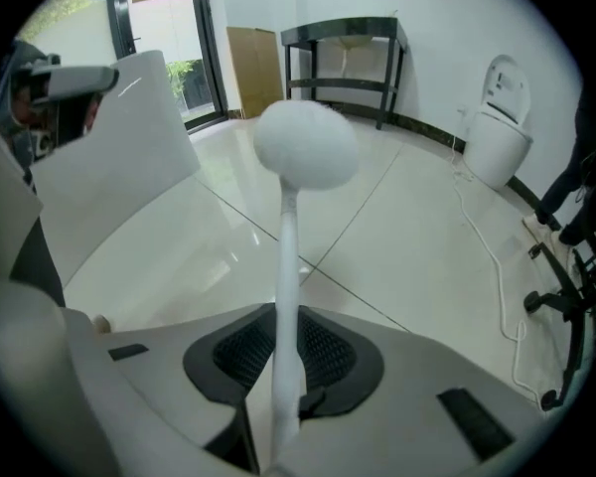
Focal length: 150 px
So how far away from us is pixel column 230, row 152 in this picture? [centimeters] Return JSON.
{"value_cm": 68.0}
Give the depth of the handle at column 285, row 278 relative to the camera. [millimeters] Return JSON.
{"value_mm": 115}
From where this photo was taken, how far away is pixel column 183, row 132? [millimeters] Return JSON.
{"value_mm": 463}
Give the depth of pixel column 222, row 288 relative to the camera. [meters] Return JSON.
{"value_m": 0.269}
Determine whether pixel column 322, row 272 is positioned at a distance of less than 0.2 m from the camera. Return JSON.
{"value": false}
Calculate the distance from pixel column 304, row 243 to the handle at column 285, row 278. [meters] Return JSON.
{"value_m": 0.217}
